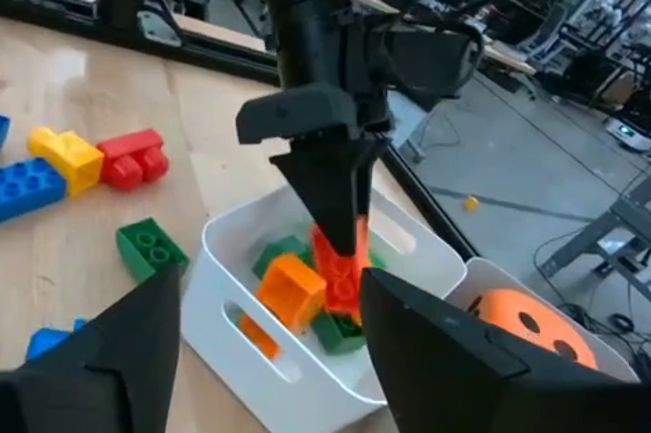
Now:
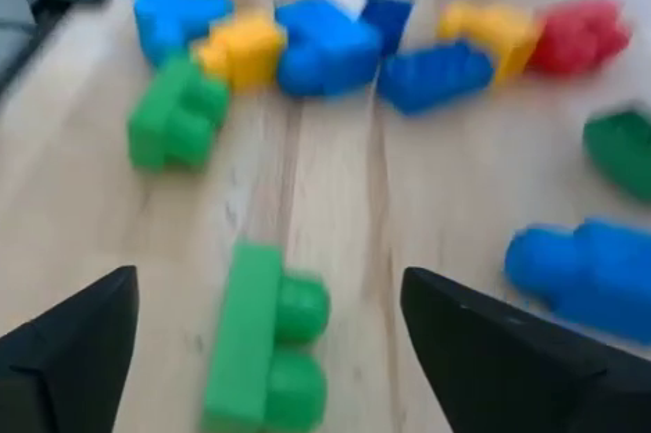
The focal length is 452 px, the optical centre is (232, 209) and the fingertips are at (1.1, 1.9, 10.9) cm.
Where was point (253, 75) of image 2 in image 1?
out of view
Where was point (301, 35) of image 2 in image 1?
out of view
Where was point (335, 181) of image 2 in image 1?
out of view
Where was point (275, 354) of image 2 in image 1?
out of view
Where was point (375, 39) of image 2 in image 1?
out of view
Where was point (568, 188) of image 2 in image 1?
[101, 285]
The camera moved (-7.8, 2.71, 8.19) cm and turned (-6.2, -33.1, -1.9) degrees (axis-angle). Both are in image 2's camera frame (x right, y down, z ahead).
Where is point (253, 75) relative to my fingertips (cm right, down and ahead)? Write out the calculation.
Match in image 1: out of view, so can't triangulate
Depth ≈ 27.6 cm
Right of the camera = (x - centre x) * depth / focal length = (253 - 232) * 27.6 / 452 = 1.3 cm
Down from the camera = (y - centre y) * depth / focal length = (75 - 209) * 27.6 / 452 = -8.2 cm
Offset = (right, down, depth) - fingertips = (1.3, -8.2, 27.6) - (1.1, 1.9, 10.9) = (0.2, -10.1, 16.7) cm
Would closing now pinch that exact spot? no
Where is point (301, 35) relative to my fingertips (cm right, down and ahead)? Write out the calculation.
Match in image 1: out of view, so can't triangulate
Depth ≈ 27.0 cm
Right of the camera = (x - centre x) * depth / focal length = (301 - 232) * 27.0 / 452 = 4.1 cm
Down from the camera = (y - centre y) * depth / focal length = (35 - 209) * 27.0 / 452 = -10.4 cm
Offset = (right, down, depth) - fingertips = (4.1, -10.4, 27.0) - (1.1, 1.9, 10.9) = (3.0, -12.3, 16.1) cm
Would closing now pinch that exact spot? no
